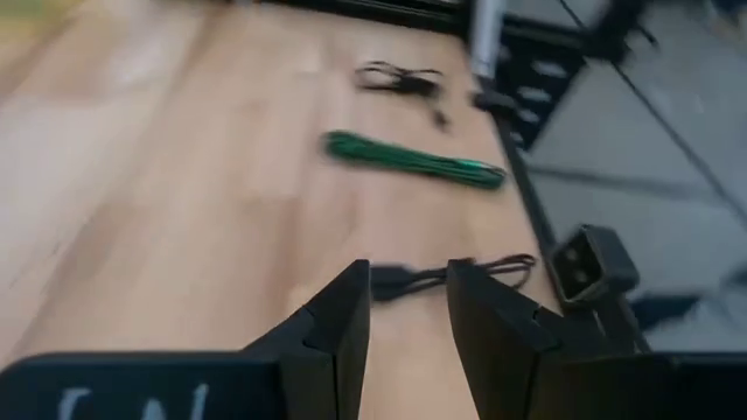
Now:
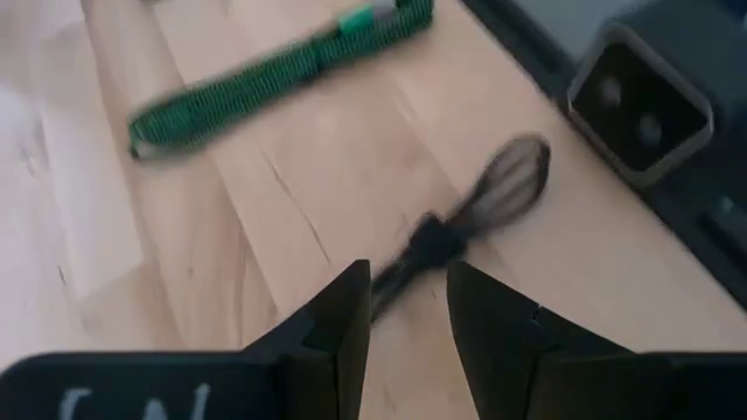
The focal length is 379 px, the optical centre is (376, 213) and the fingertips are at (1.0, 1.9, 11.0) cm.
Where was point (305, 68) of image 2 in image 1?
[430, 167]
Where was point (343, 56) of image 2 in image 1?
[450, 175]
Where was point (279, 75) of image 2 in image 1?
[416, 161]
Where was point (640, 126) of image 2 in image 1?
[578, 275]
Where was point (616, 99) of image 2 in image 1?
[573, 259]
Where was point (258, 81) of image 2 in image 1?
[401, 156]
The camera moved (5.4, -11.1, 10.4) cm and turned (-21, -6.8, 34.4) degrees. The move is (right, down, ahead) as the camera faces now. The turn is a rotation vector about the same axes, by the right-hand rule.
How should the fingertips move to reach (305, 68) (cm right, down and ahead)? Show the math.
Match in image 1: (430, 167)
Lens distortion: small
Corrected for the turn = (430, 167) rotated by (21, 6.8, -34.4) degrees = (398, -24)
Shift in x = 398 - 305 = 93 px
Pixels from centre = 398 - 376 = 22 px
Depth = (focal length · move right - pixels from centre · move ahead) / shift = (379 · 5.4 - 22 · 10.4) / 93 = (2046.6 - 228.8) / 93 = 1817.8 / 93 = 19.5 cm
Right of the camera = (x - centre x) · depth / focal length = (305 - 376) · 19.5 / 379 = -3.7 cm
Down from the camera = (y - centre y) · depth / focal length = (68 - 213) · 19.5 / 379 = -7.5 cm
Offset = (right, down, depth) - fingertips = (-3.7, -7.5, 19.5) - (1.0, 1.9, 11.0) = (-4.7, -9.4, 8.5) cm
Would the fingertips close on that exact spot? no
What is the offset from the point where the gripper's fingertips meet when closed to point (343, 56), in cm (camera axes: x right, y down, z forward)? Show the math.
Match in image 1: (450, 175)
Lens distortion: small
Corrected for the turn = (450, 175) rotated by (21, 6.8, -34.4) degrees = (423, -30)
Shift in y = -30 - 56 = -86 px
Pixels from centre = -30 - 213 = -243 px
Depth = (focal length · move down - pixels from centre · move ahead) / shift = (379 · (-11.1) - (-243) · 10.4) / (-86) = (-4206.9 - (-2527.2)) / (-86) = -1679.7 / (-86) = 19.5 cm
Right of the camera = (x - centre x) · depth / focal length = (343 - 376) · 19.5 / 379 = -1.7 cm
Down from the camera = (y - centre y) · depth / focal length = (56 - 213) · 19.5 / 379 = -8.1 cm
Offset = (right, down, depth) - fingertips = (-1.7, -8.1, 19.5) - (1.0, 1.9, 11.0) = (-2.7, -10.0, 8.5) cm
Would the fingertips close on that exact spot? no
